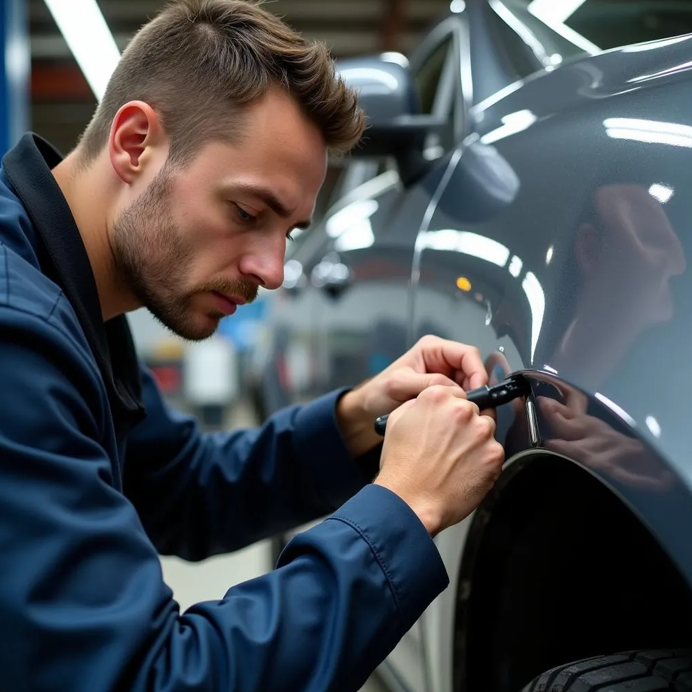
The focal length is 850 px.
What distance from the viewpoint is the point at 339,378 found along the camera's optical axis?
5.16 feet

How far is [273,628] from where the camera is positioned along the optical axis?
73 cm

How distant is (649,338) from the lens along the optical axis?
0.62m

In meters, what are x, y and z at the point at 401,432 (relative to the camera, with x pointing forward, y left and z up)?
(0.86, -0.06, -0.09)

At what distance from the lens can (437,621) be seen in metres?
0.99

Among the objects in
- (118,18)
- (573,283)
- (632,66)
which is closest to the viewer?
(573,283)

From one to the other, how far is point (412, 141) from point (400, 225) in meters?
0.19

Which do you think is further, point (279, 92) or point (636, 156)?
point (279, 92)

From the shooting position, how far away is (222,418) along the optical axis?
562 cm

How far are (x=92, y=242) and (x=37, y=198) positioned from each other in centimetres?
11

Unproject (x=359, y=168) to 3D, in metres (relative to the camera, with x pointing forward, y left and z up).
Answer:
(2.49, -0.04, 0.52)

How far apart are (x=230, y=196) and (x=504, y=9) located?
2.53ft

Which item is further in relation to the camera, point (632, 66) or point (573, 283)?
point (632, 66)

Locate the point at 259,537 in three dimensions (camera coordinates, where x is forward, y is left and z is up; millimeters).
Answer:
(1343, 137, -301)

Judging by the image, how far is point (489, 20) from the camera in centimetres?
146

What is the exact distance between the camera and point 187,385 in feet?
19.8

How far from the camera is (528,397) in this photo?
2.49 feet

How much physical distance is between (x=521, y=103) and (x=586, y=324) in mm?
473

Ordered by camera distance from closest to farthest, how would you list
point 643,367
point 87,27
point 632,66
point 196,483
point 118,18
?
point 643,367 < point 632,66 < point 196,483 < point 87,27 < point 118,18

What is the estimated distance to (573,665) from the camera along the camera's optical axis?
0.75m

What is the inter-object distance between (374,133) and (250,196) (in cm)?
49

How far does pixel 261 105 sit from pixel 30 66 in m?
9.03

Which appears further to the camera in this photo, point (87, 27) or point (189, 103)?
point (87, 27)
